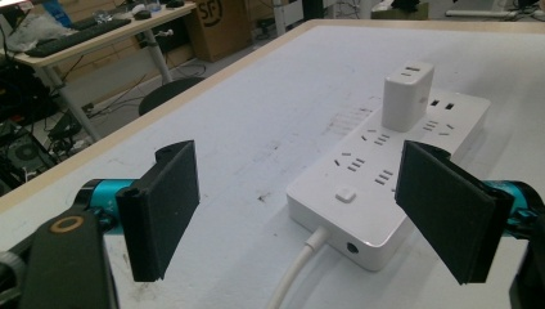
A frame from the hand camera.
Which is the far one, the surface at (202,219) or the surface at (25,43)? the surface at (25,43)
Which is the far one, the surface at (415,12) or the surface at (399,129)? the surface at (415,12)
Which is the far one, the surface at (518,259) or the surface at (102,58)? the surface at (102,58)
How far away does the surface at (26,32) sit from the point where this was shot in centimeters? 119.3 cm
